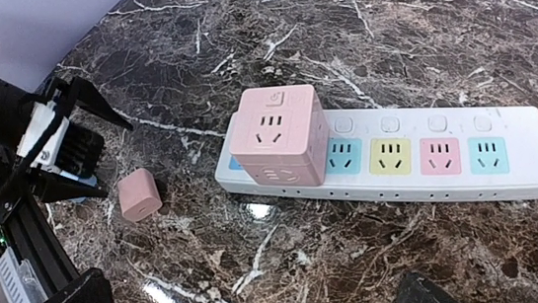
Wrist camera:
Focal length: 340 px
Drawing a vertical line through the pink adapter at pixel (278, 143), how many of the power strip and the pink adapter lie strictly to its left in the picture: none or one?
None

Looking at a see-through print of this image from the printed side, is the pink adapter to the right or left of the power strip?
Left

